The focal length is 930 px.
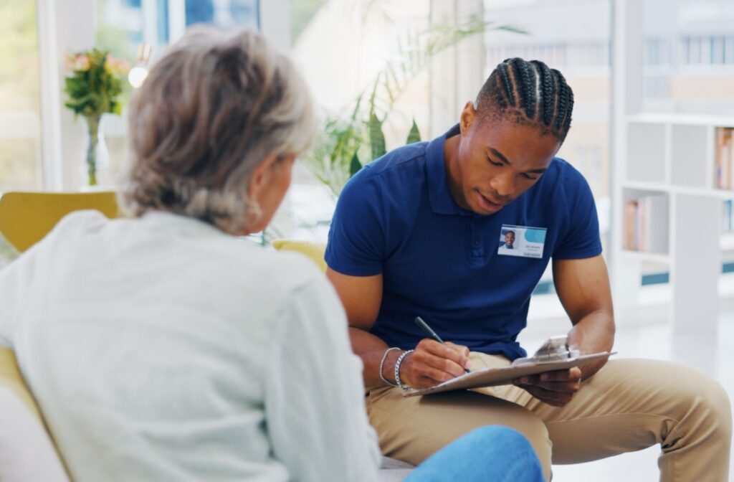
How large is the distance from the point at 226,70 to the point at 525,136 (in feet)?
3.11

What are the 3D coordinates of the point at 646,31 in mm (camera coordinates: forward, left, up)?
(5035, -1519, 1134)

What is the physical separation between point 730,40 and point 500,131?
147 inches

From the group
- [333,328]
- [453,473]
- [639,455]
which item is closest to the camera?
[333,328]

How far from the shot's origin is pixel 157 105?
1043 millimetres

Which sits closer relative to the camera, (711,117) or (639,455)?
(639,455)

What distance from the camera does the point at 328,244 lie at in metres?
2.01

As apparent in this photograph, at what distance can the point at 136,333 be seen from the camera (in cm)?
97

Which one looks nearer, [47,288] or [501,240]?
[47,288]

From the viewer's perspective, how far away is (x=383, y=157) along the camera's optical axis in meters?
2.08

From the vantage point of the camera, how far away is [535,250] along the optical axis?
80.2 inches

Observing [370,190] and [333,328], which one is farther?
[370,190]

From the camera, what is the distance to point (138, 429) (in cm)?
95

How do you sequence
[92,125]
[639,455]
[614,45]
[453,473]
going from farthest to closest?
[614,45], [92,125], [639,455], [453,473]

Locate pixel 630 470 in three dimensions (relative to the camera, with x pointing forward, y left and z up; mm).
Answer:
(3004, -853, -741)

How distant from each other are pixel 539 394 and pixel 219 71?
1.10 m

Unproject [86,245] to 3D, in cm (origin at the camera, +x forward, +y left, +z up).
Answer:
(104, 32, -1)

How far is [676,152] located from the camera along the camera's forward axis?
4.65 metres

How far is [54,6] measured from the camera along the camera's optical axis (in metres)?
4.13

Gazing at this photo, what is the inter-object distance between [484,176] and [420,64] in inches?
93.2

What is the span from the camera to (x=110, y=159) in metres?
4.34

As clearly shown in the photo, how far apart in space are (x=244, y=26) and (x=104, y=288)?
0.35 m

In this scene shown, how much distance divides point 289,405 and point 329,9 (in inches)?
145
